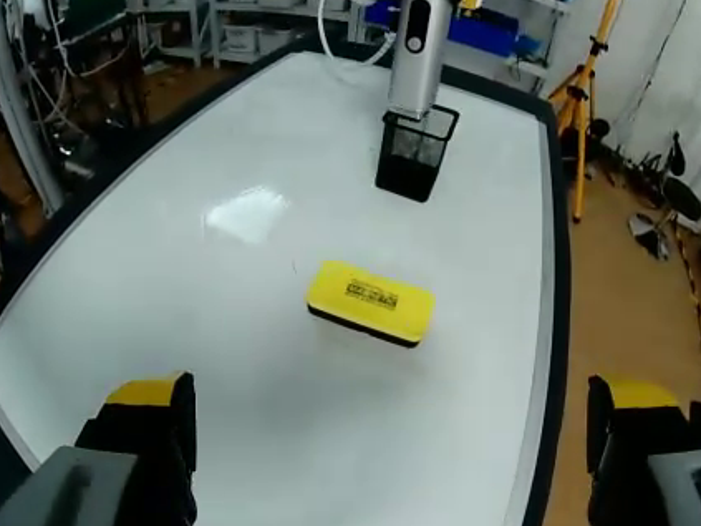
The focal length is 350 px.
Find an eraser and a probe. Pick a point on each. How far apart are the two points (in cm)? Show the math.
Eraser: pixel (370, 304), depth ≈ 29.9 cm
Probe: pixel (420, 30), depth ≈ 29.5 cm
Difference across the image ≈ 25.9 cm
Depth difference = 29.9 − 29.5 = 0.4 cm
Total distance = √(difference across the image² + depth difference²) = √(25.9² + 0.4²) = 25.9 cm
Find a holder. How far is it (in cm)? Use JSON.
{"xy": [416, 155], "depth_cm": 39.3}
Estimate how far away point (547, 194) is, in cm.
49.4
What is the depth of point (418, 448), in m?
0.241
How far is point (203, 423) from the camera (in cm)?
22.2
